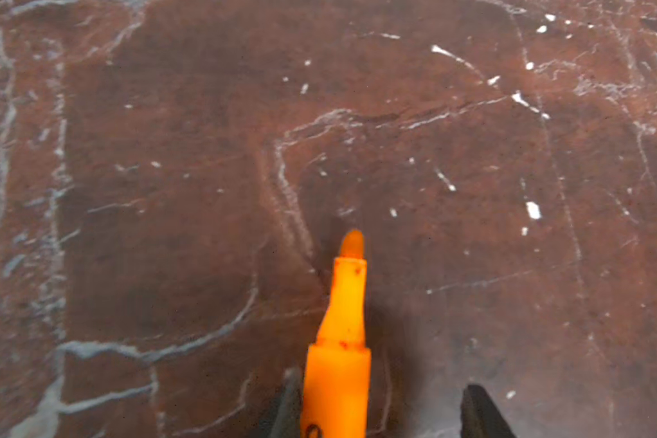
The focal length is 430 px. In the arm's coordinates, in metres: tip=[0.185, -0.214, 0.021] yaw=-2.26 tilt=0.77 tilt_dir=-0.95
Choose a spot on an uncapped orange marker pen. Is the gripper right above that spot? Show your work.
Uncapped orange marker pen: pixel (336, 416)
Where the gripper would land: (376, 415)
Gap right in the picture ≈ -0.009 m
Gap up in the picture ≈ 0.002 m
Picture right, in the arm's axes = (cos(yaw), sin(yaw)) = (cos(-2.26), sin(-2.26)) = (-0.636, -0.772)
Picture up, in the arm's axes = (-sin(yaw), cos(yaw)) = (0.772, -0.636)
Move = gap right * picture right + gap up * picture up = -0.009 * (-0.636, -0.772) + 0.002 * (0.772, -0.636) = (0.007, 0.006) m
New position = tip + move = (0.185, -0.214) + (0.007, 0.006) = (0.192, -0.208) m
Length of the move = sqrt(0.007^2 + 0.006^2) = 0.009 m
Lined up (within 0.02 m)? 0.009 < 0.02, so yes
